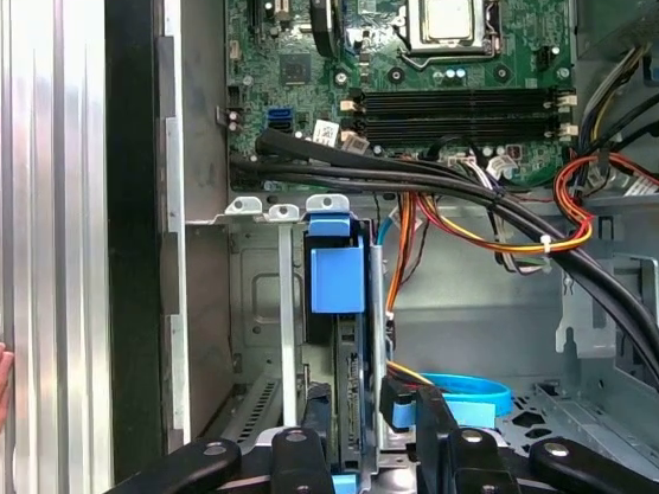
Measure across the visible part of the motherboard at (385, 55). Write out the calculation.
Real span ≈ 24.6 cm
Opposite edges: (226, 55), (573, 55)
Span in pixels = 573 - 226 = 347 px
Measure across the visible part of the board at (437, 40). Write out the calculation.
Real span ≈ 24.6 cm
Opposite edges: (226, 40), (570, 40)
Span in pixels = 570 - 226 = 344 px
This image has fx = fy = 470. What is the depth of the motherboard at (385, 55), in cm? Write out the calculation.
Distance from the camera = focal length × real span / span in pixels = 470 × 24.6 / 347 = 33.3 cm
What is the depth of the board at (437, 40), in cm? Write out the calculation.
Distance from the camera = focal length × real span / span in pixels = 470 × 24.6 / 344 = 33.6 cm
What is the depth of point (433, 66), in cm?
33.3
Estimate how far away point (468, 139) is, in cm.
31.5
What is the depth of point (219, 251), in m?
0.323
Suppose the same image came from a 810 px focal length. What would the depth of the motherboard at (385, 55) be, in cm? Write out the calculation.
Distance from the camera = focal length × real span / span in pixels = 810 × 24.6 / 347 = 57.4 cm
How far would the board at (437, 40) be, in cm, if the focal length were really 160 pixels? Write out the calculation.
Distance from the camera = focal length × real span / span in pixels = 160 × 24.6 / 344 = 11.4 cm
